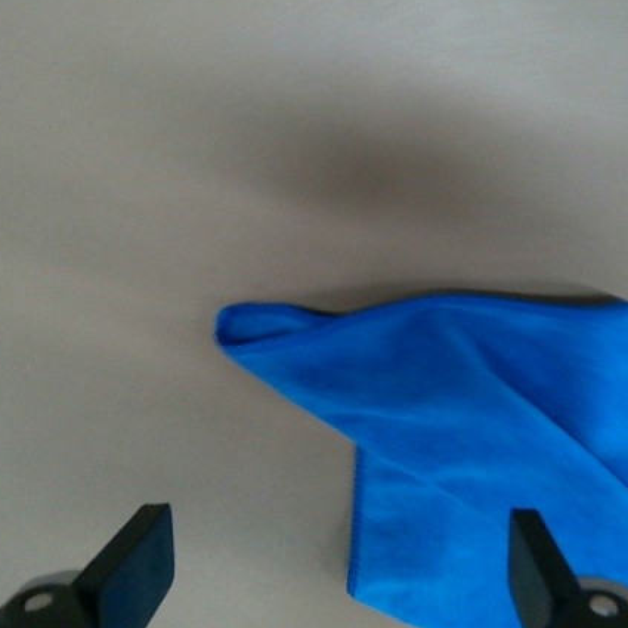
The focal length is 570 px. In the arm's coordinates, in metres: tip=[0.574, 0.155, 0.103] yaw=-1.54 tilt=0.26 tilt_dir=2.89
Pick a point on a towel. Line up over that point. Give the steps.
Towel: pixel (497, 427)
Spot straight below the gripper: (371, 374)
Gap right in the image: about 0.055 m
Gap up in the image: about -0.026 m
Image right, in the arm's axes = (cos(yaw), sin(yaw)) = (cos(-1.54), sin(-1.54)) = (0.031, -1.000)
Image up, in the arm's axes = (-sin(yaw), cos(yaw)) = (1.000, 0.031)
Move = gap right * image right + gap up * image up = 0.055 * (0.031, -1.000) + (-0.026) * (1.000, 0.031) = (-0.024, -0.056) m
New position = tip + move = (0.574, 0.155) + (-0.024, -0.056) = (0.550, 0.099) m
Length of the move = sqrt((-0.024)^2 + (-0.056)^2) = 0.061 m
Lined up before the move (within 0.02 m)? 0.061 >= 0.02, so no
